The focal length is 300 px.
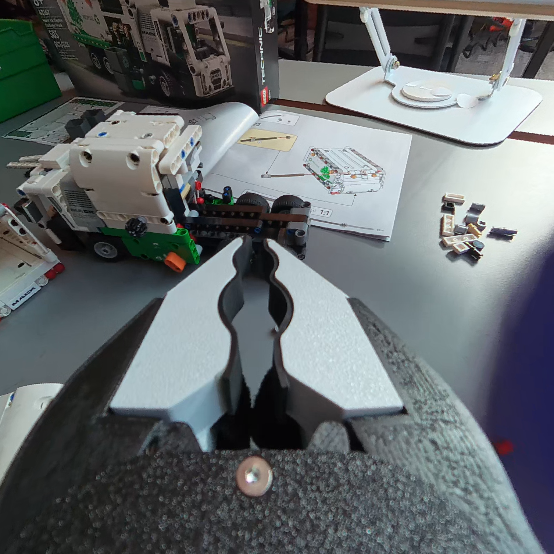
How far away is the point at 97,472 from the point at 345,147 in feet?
1.142

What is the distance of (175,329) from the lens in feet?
0.271

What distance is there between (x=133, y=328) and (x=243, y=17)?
387mm

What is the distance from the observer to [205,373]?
2.78 inches

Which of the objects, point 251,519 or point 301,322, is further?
point 301,322

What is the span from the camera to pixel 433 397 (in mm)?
69

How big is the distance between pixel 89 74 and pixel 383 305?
564mm

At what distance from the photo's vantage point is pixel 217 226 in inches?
8.80

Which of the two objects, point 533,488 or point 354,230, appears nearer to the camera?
point 533,488

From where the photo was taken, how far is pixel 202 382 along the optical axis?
0.225ft

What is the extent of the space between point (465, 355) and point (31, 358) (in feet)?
0.917

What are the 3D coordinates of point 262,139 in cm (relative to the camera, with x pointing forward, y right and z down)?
(34.1, -1.9, -16.0)

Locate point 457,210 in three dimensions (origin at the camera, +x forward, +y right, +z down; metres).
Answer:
(0.264, 0.154, -0.058)

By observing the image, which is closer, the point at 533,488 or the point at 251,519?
the point at 251,519

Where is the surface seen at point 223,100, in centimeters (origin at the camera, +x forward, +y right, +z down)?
(40.4, -7.6, -24.6)

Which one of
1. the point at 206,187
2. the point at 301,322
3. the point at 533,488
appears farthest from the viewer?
the point at 206,187

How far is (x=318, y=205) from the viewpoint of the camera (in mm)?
275

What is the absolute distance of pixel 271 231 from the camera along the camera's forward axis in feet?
0.740

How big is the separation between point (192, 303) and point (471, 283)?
205 millimetres

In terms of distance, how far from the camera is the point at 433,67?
1.076 metres

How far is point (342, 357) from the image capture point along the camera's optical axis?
0.253 ft

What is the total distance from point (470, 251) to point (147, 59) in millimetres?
464

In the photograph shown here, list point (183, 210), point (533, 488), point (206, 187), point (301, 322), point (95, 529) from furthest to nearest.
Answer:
point (206, 187) → point (183, 210) → point (533, 488) → point (301, 322) → point (95, 529)
